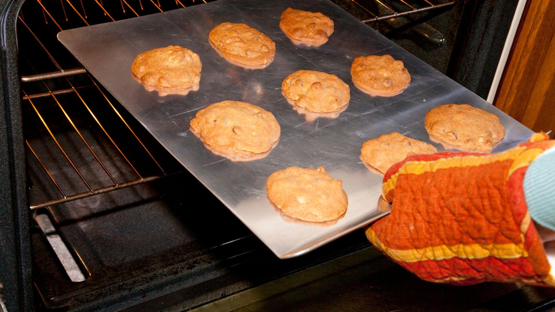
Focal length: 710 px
viewer distance to the cookie at (237,128) = 65 cm
viewer distance to point (367,41) = 81 cm
viewer distance to point (105,56) = 72 cm
viewer distance to point (297,116) = 70 cm
viewer distance to point (538,94) = 88 cm
